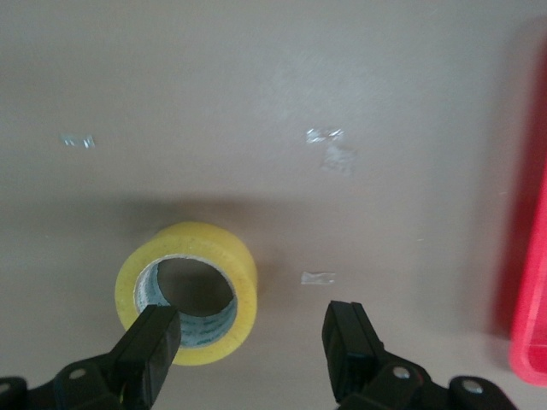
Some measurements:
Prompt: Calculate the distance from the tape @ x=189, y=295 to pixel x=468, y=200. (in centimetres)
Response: Roughly 27.1 cm

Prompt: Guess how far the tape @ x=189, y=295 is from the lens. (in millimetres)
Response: Roughly 307 mm

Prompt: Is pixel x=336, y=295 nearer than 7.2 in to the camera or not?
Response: No

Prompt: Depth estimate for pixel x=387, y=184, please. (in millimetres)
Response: Roughly 296 mm

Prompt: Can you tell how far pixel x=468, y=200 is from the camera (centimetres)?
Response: Roughly 29.8 cm

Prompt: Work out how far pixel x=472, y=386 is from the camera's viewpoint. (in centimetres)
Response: Roughly 11.7 cm

